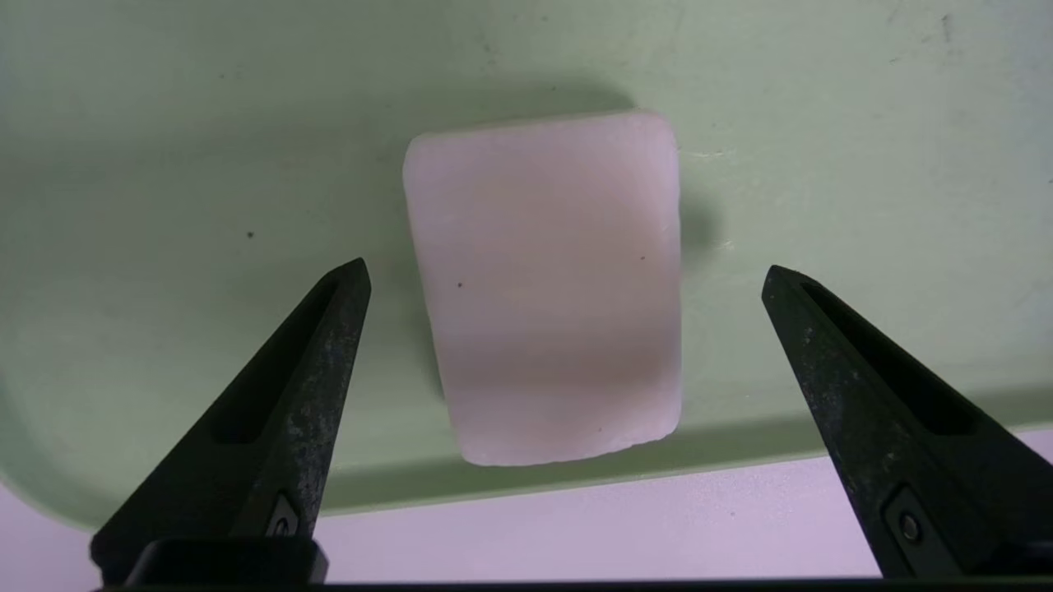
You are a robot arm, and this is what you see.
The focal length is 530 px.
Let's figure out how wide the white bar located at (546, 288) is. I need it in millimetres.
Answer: 58
